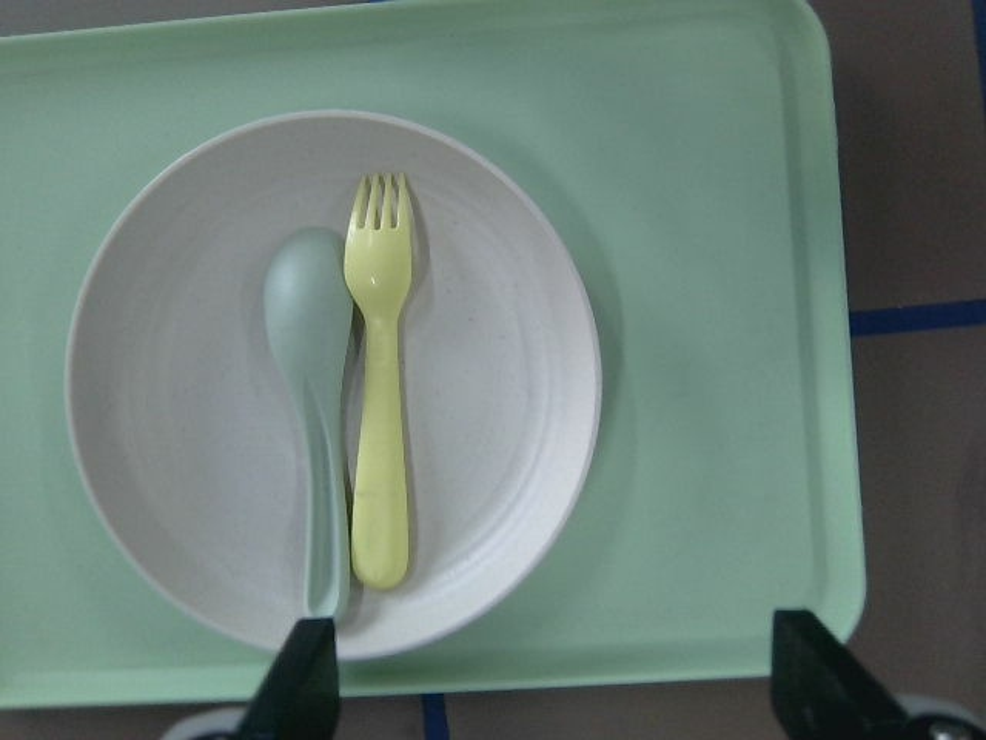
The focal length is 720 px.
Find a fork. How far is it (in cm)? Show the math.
Position in the image: (378, 239)
Opposite edges: (374, 588), (378, 174)
Size in the image = sqrt((378 - 374)**2 + (588 - 174)**2) = 414 px
Physical size ~ 16.0 cm
Depth = focal length * physical size / size in the image = 720 * 16.0 / 414 = 27.8 cm
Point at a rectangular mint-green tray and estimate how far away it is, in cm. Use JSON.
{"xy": [666, 127], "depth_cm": 28.4}
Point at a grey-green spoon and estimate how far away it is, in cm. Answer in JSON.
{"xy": [305, 293], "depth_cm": 27.0}
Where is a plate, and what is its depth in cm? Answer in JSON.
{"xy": [187, 432], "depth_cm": 28.6}
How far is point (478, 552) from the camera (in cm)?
27.7
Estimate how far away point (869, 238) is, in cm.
28.2
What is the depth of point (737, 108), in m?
0.28
